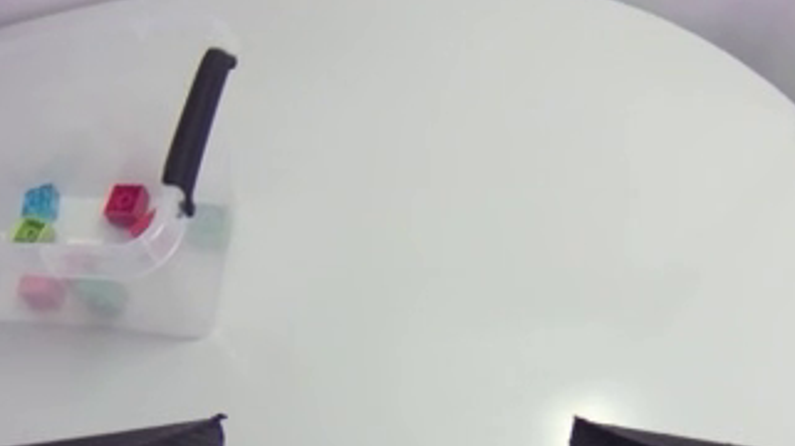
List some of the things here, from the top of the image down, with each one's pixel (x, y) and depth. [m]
1. red toy block: [127, 201]; 0.446 m
2. blue toy block: [40, 201]; 0.441 m
3. green toy block: [30, 229]; 0.430 m
4. green toy block: [209, 229]; 0.435 m
5. red toy block: [35, 291]; 0.348 m

